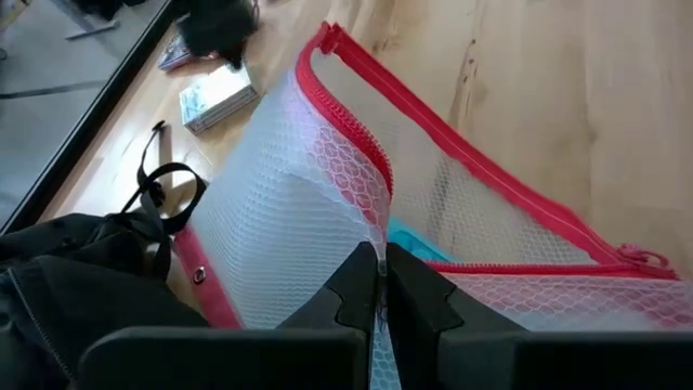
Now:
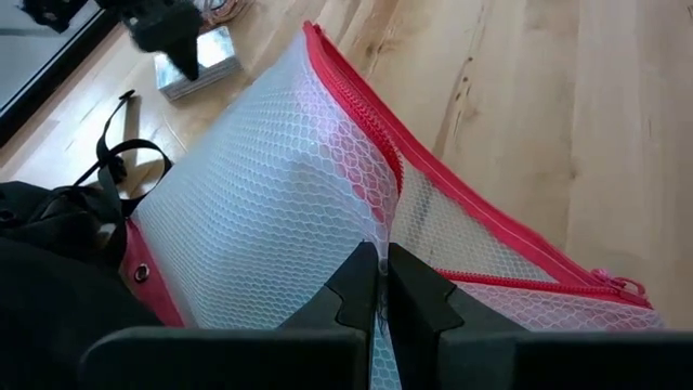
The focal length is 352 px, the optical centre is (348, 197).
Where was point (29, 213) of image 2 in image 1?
[86, 238]
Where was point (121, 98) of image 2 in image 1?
[154, 129]
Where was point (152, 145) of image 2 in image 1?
[184, 167]
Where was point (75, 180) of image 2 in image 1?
[121, 207]
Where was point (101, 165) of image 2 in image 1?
[142, 191]
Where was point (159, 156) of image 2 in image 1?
[192, 177]
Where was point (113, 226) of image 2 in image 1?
[157, 245]
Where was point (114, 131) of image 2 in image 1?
[150, 160]
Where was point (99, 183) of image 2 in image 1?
[142, 208]
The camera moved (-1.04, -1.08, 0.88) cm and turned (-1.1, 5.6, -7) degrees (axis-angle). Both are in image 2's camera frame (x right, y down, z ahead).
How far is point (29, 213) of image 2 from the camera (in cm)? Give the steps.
Same point in image 1: (86, 238)
Lens distortion: small
Without the rotation = (86, 238) rotated by (1.1, -5.6, 7) degrees = (26, 197)
Shift in y = 197 − 213 = -16 px
Pixels from centre = 197 − 197 = 0 px
Depth = (focal length × move down − pixels from centre × move ahead) / shift = (352 × (-1.08) − 0 × 0.88) / (-16) = (-380.16 − 0) / (-16) = -380.16 / (-16) = 23.8 cm
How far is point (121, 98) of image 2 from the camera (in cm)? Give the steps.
Same point in image 1: (154, 129)
Lens distortion: small
Without the rotation = (154, 129) rotated by (1.1, -5.6, 7) degrees = (117, 91)
Shift in y = 91 − 98 = -7 px, too small to triangulate
Depth by eye ≈ 40.1 cm
